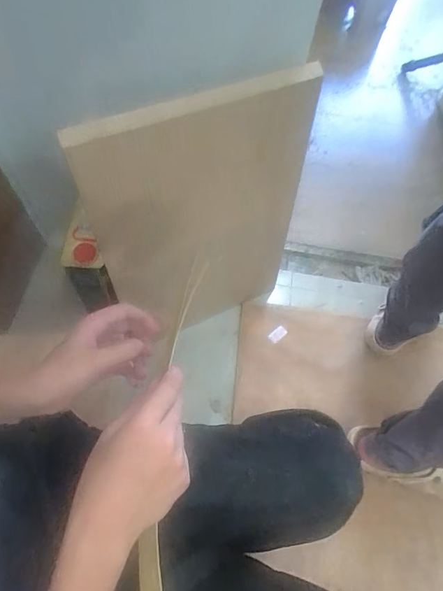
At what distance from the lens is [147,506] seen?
0.297 metres

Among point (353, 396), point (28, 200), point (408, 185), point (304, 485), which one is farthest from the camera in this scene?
point (408, 185)

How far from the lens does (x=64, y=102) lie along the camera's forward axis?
0.726 m

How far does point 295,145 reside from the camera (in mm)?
657

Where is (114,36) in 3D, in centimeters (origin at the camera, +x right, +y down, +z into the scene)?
(-15.1, -36.8, 55.4)

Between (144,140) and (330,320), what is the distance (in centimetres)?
65.5

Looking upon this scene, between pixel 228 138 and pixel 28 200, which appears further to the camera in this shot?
pixel 28 200

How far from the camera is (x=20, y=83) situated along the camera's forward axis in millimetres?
684

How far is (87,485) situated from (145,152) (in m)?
0.409

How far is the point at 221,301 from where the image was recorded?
90.6cm

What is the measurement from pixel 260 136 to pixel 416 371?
647mm

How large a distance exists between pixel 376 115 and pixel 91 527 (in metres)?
1.547

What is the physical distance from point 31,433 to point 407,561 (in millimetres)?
729

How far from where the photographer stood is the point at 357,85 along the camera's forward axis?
4.729ft

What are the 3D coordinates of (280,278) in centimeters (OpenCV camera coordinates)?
(16.0, -4.5, 105.4)

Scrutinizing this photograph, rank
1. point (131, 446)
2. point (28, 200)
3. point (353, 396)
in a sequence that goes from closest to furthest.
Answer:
point (131, 446), point (353, 396), point (28, 200)

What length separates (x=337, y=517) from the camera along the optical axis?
0.370m

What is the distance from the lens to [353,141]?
1304mm

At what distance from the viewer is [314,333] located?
0.953m

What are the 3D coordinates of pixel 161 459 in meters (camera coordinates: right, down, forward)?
(-0.047, 0.128, 0.303)

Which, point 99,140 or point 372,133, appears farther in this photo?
point 372,133

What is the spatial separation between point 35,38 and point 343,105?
3.653 feet

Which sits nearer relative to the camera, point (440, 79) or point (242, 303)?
point (242, 303)
